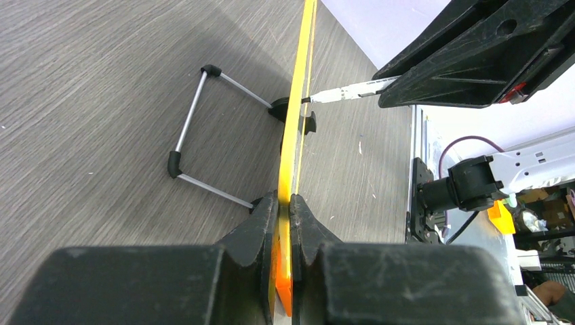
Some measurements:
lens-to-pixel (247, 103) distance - 38.0 centimeters
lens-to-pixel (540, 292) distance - 270.5 centimeters
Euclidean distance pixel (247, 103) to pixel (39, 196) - 23.6 centimeters
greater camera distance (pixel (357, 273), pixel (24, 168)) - pixel (24, 168)
